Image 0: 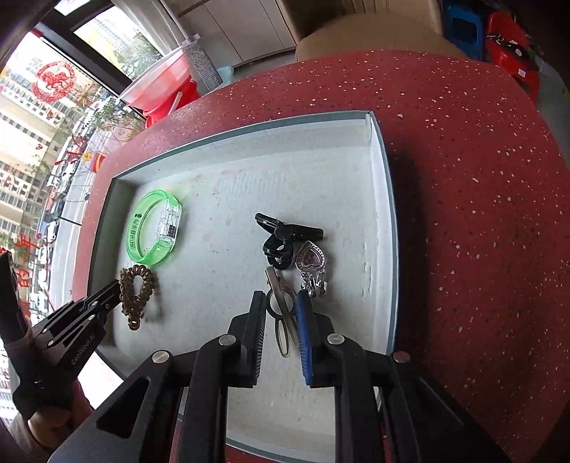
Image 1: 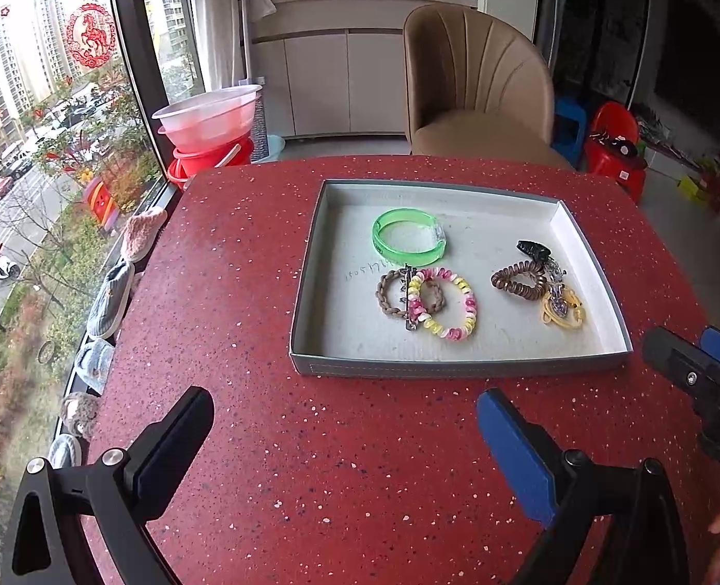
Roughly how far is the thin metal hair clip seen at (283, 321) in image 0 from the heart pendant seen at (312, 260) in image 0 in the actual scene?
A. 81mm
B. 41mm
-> B.
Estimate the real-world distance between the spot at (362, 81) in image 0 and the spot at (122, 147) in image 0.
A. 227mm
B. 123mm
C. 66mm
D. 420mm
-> D.
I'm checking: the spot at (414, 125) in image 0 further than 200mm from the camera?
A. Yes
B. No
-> B.
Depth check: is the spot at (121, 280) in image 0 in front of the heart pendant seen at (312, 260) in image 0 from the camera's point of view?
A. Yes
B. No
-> B.
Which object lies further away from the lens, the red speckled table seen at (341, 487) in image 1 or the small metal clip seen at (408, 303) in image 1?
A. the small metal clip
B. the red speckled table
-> A.
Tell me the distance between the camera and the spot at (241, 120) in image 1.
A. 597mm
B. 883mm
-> B.
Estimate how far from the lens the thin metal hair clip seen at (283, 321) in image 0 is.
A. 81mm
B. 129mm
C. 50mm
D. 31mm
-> B.
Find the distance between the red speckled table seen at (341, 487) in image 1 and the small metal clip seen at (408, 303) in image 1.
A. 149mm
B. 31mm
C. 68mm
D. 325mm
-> A.
